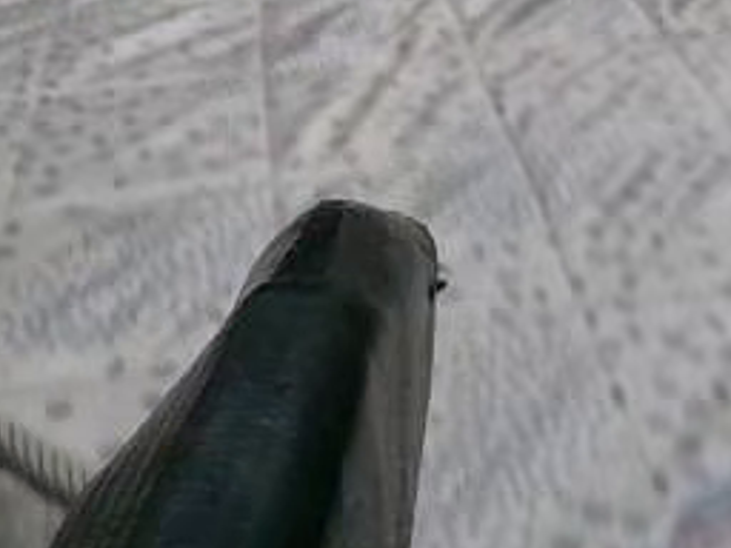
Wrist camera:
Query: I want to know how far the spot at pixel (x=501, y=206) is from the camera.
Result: 44.2 cm.
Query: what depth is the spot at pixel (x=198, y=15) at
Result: 61.0 cm.
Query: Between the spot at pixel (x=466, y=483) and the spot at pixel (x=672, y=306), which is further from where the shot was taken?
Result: The spot at pixel (x=672, y=306).
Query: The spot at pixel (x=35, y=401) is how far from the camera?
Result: 38.3 cm.
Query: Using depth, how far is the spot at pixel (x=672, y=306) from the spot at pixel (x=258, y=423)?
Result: 33.6 cm.
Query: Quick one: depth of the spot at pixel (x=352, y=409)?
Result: 6.9 cm.
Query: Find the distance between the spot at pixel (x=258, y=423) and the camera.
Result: 6.7 cm.
